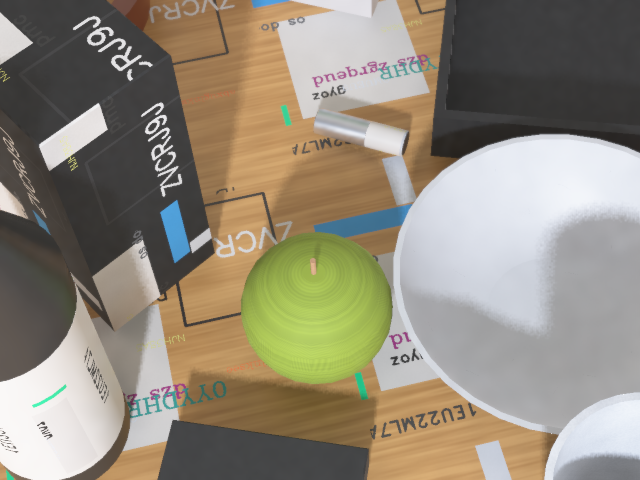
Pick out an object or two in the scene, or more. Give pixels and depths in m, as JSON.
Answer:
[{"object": "bowl", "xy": [527, 277], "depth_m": 0.576}]

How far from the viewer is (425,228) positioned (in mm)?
559

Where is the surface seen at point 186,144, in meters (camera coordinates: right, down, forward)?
(-0.059, -0.042, 0.513)

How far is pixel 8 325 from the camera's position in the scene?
16.25 inches

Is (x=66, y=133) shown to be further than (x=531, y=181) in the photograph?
No

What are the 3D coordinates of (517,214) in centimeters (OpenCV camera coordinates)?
(9.9, -1.3, 58.4)

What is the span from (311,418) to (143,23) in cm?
26.6

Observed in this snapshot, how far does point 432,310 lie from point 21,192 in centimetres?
19.8

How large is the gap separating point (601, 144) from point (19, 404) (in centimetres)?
30.0

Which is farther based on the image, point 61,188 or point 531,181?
point 531,181

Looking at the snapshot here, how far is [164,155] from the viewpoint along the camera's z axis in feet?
1.662

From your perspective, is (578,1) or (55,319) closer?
(55,319)

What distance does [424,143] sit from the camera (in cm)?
62.7

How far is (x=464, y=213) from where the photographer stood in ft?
1.884

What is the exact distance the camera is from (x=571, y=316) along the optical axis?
56.4 cm

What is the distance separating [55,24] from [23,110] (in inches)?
1.77

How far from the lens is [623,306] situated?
56.6 cm

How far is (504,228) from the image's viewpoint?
22.98 inches
